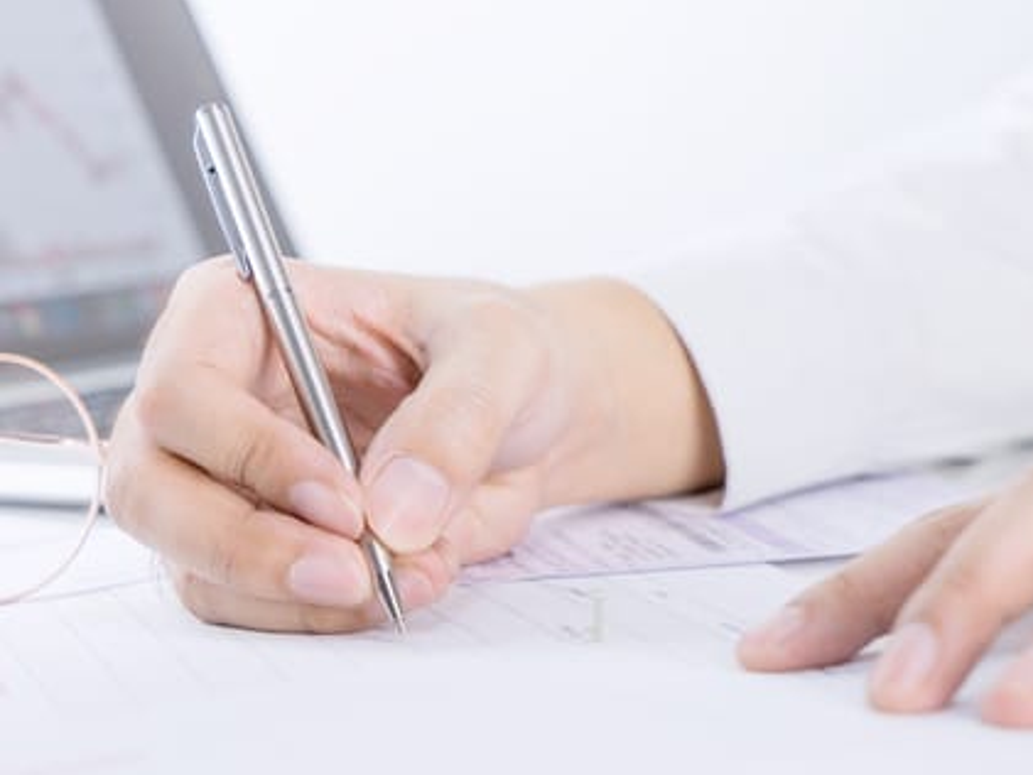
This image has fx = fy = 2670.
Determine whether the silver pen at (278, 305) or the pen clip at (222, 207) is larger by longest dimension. silver pen
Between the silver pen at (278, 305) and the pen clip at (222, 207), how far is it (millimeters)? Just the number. 27
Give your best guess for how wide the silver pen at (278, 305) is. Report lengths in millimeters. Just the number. 7
